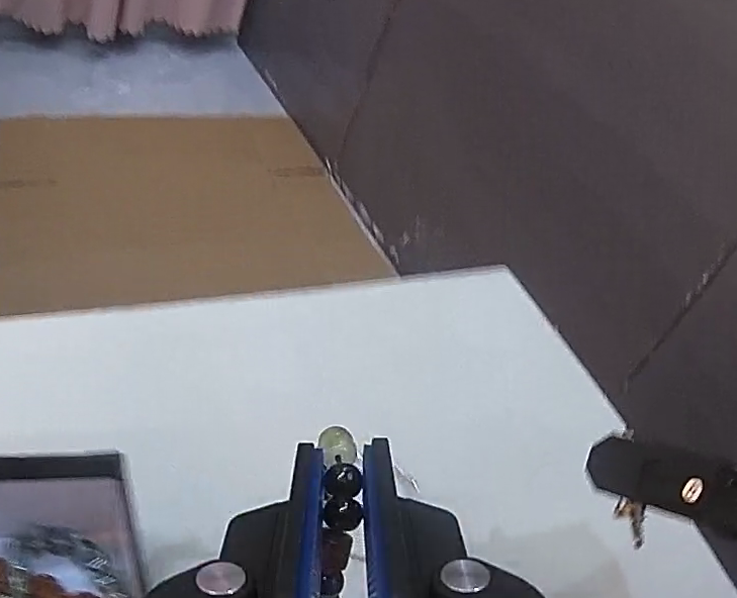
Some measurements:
Who is nearer to the camera, the spot at pixel (711,273) or the spot at pixel (219,161)? Format: JSON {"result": "spot at pixel (711,273)"}
Please tell me the depth of the spot at pixel (254,174) as seen from the camera. (Unit: cm) Round it. Format: JSON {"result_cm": 122}
How far is it from the spot at pixel (711,273) over to the spot at pixel (541,347) in cm? Round it. Format: JSON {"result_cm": 38}
What's the distance from my viewpoint to the spot at pixel (541,347) in cm? Round it. Format: JSON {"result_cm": 37}
